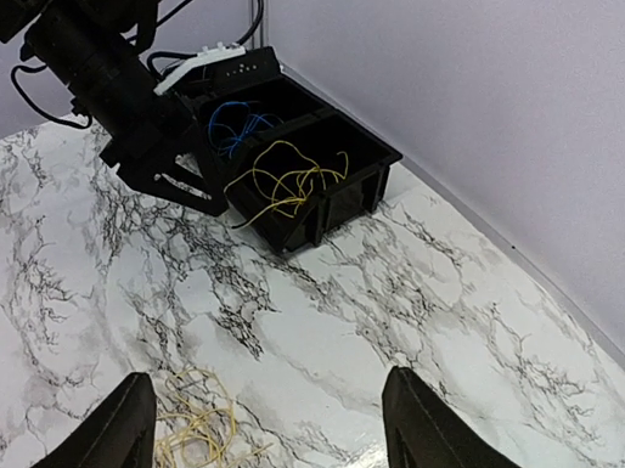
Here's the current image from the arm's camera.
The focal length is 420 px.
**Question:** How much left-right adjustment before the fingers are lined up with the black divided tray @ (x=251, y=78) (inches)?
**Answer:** Left 0.5 inches.

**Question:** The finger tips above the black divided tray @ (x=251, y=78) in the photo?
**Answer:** No.

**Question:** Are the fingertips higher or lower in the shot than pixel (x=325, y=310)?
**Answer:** Lower.

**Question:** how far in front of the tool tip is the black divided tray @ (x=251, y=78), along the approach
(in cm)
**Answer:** 25.4 centimetres.

